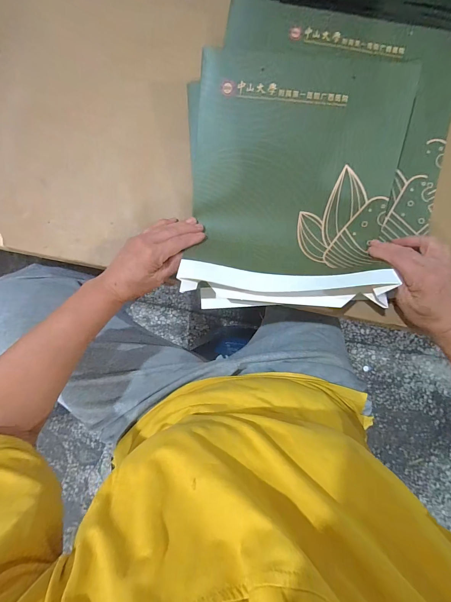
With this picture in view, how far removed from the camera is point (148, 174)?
427 millimetres

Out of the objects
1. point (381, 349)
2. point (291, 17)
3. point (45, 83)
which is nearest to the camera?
point (291, 17)

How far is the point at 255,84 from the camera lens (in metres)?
0.353

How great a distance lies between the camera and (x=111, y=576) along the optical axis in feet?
0.529

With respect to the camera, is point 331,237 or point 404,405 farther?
point 404,405

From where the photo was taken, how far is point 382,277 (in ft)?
1.120

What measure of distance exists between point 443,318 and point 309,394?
190 mm

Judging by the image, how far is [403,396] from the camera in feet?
3.606

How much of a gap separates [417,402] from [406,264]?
3.303 ft

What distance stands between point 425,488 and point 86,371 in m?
1.343

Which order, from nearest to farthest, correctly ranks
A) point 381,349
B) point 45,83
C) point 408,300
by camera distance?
point 408,300
point 45,83
point 381,349

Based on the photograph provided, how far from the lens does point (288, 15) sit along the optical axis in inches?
15.03

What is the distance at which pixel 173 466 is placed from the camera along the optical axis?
222mm

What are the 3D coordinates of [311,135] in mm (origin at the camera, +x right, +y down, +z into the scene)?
(112, -214, 365)

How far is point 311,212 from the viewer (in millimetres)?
401

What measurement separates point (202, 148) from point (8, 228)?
32.0 centimetres

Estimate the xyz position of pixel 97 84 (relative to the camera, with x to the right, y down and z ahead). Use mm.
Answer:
(-192, -325, 423)

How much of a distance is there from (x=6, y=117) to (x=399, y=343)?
1.278 m

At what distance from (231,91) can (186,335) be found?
2.891 feet

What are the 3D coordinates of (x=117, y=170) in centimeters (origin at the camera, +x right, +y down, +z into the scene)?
(-16.5, -19.8, 43.0)

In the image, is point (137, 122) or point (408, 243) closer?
point (408, 243)

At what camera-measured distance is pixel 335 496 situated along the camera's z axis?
19.8 centimetres

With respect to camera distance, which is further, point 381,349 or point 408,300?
point 381,349
